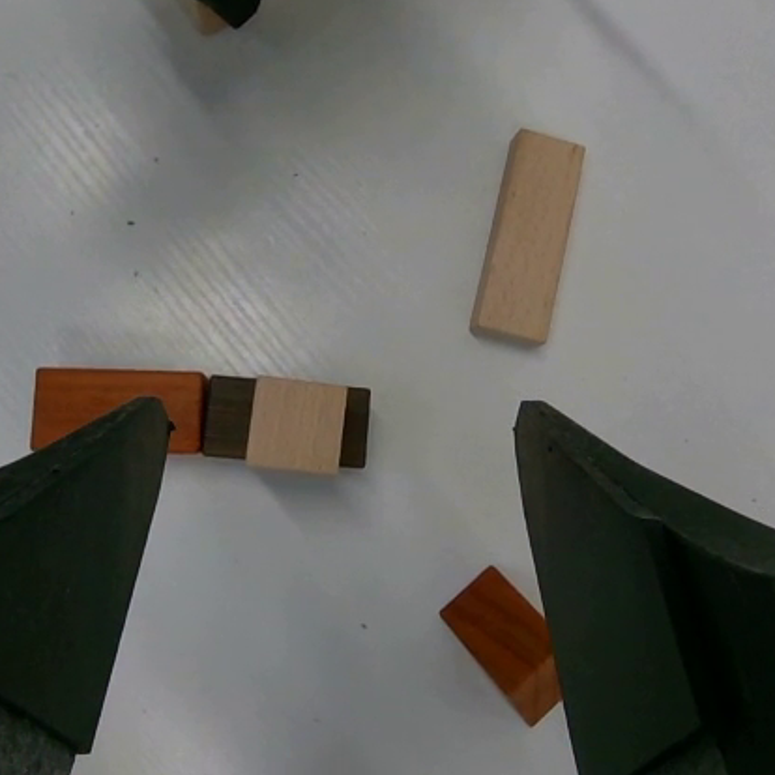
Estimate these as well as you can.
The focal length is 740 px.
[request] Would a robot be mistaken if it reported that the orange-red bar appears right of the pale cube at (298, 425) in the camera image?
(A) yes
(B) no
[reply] (A)
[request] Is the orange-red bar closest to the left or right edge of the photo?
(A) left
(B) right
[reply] (A)
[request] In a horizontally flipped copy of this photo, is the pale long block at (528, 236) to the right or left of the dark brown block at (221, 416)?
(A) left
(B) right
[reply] (A)
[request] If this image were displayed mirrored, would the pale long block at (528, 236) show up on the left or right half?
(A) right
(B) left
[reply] (B)
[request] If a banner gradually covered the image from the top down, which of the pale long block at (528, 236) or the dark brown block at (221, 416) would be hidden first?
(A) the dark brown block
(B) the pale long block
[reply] (B)
